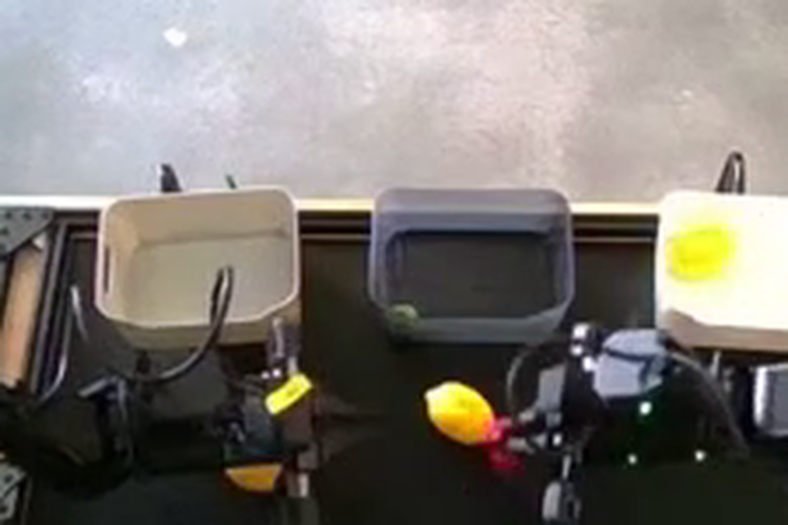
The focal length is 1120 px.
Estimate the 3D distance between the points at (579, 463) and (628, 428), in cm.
6.1
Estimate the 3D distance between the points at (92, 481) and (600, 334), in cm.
43.2
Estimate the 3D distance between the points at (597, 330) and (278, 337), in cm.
26.9
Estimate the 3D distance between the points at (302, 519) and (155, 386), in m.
0.17
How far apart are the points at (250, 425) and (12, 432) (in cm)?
18.1
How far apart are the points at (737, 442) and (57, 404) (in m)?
0.51
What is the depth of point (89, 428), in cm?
86.4
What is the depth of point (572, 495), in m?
0.90
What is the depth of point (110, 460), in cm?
86.8
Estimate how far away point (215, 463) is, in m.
0.91
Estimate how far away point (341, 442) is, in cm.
94.3
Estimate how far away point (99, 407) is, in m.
0.88
